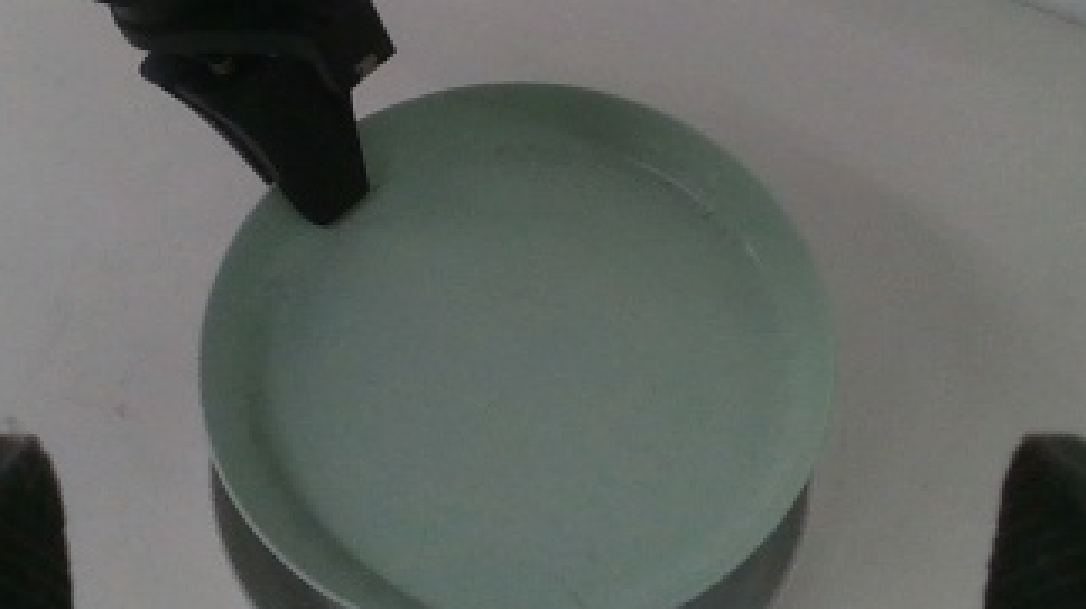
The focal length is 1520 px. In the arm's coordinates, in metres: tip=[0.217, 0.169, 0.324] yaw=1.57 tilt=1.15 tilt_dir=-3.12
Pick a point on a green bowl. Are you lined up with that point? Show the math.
Green bowl: pixel (529, 368)
Where the gripper would land if lowered straight down: below the image
Offset right in the image ≈ 0.006 m
Offset up in the image ≈ 0.222 m
Image right, in the arm's axes = (cos(yaw), sin(yaw)) = (cos(1.57), sin(1.57)) = (0.001, 1.000)
Image up, in the arm's axes = (-sin(yaw), cos(yaw)) = (-1.000, 0.001)
Move = offset right · image right + offset up · image up = 0.006 · (0.001, 1.000) + 0.222 · (-1.000, 0.001) = (-0.222, 0.006) m
Goal = tip + move = (0.217, 0.169) + (-0.222, 0.006) = (-0.005, 0.175) m
Distance to move = √((-0.222)² + 0.006²) = 0.222 m
Lined up (within 0.02 m)? 0.222 ≥ 0.02, so no
